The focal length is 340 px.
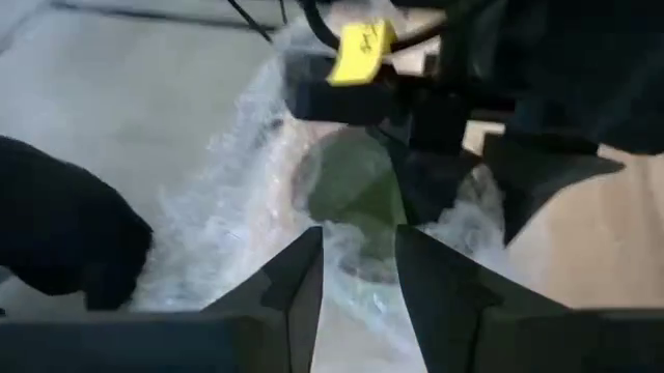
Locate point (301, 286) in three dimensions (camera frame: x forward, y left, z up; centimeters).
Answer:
(6.6, 0.6, -1.9)

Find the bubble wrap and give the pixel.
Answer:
(357,254)

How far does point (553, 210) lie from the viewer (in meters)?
0.261

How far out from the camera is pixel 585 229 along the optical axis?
0.822ft

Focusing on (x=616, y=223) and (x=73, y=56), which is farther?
(x=73, y=56)

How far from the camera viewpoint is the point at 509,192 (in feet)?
0.546

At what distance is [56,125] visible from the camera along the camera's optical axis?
3.718 feet

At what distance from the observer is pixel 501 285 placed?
0.226 feet

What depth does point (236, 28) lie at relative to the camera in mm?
1349

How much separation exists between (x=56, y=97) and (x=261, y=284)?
1542 millimetres

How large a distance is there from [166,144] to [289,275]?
1136 mm

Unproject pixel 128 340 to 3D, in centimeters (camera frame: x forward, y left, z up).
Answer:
(3.4, 2.1, -1.6)

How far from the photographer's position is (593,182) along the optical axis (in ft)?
0.891

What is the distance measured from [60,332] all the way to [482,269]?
0.075 metres

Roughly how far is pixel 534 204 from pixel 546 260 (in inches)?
4.09

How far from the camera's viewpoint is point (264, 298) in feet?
0.201

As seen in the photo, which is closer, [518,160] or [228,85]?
[518,160]

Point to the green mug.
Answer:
[353, 177]

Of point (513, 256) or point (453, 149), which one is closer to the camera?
point (453, 149)
